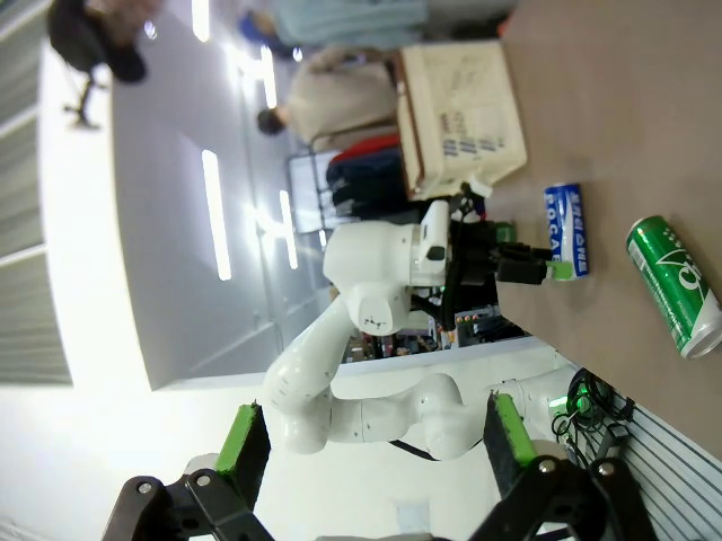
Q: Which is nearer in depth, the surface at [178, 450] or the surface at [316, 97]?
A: The surface at [178, 450]
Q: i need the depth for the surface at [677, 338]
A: 0.9 feet
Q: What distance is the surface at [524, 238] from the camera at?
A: 2.7 feet
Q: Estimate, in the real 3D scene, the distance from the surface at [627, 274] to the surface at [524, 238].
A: 1.3 feet
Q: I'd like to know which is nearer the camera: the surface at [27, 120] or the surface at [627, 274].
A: The surface at [627, 274]
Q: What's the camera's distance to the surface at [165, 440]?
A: 5.8 feet
